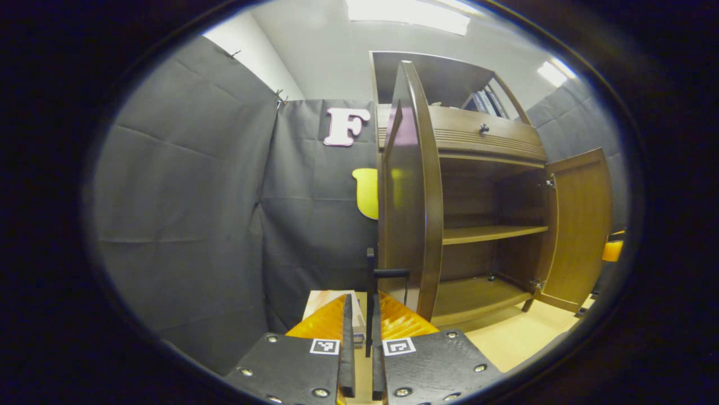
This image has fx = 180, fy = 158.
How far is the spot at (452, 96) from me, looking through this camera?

Approx. 70.2 centimeters.

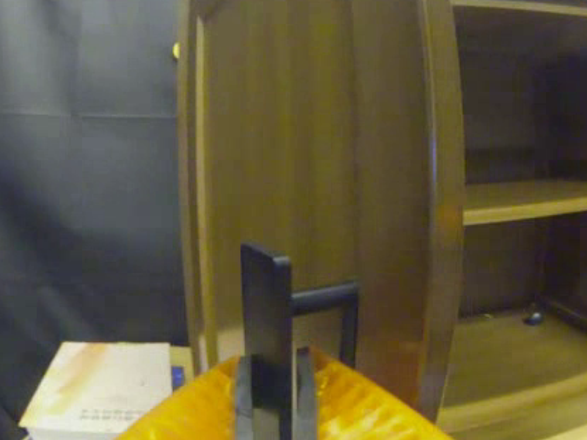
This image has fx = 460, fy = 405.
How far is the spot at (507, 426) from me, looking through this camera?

Approx. 46.1 centimeters.

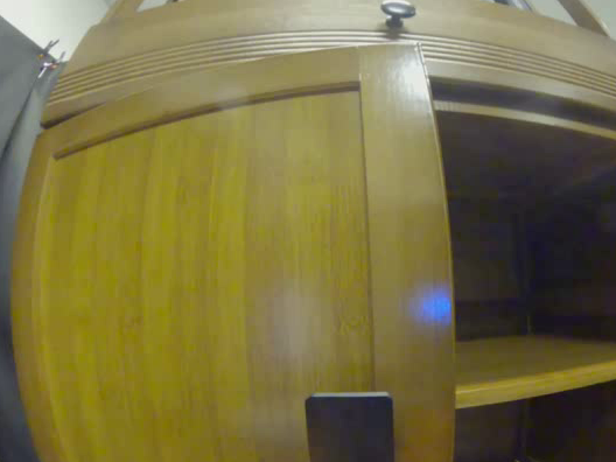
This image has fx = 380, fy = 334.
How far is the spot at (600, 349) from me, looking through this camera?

Approx. 26.4 centimeters.

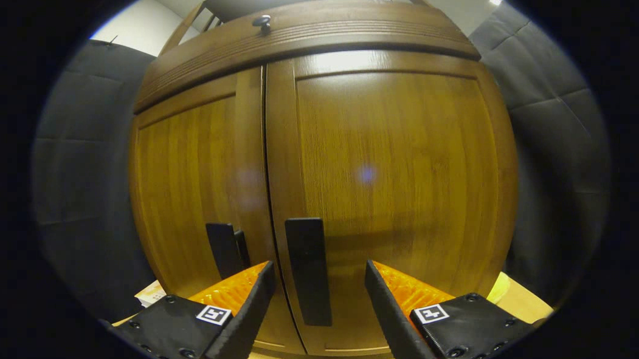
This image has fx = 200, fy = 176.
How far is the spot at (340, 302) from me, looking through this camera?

Approx. 18.3 centimeters.

